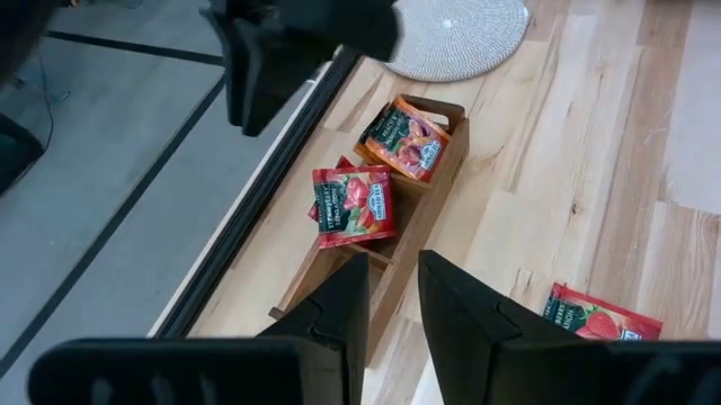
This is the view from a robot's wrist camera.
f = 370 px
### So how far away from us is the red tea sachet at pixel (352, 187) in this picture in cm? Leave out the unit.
31.6

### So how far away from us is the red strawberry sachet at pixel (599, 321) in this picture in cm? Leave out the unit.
27.7

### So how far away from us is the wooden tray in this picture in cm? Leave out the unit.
33.6

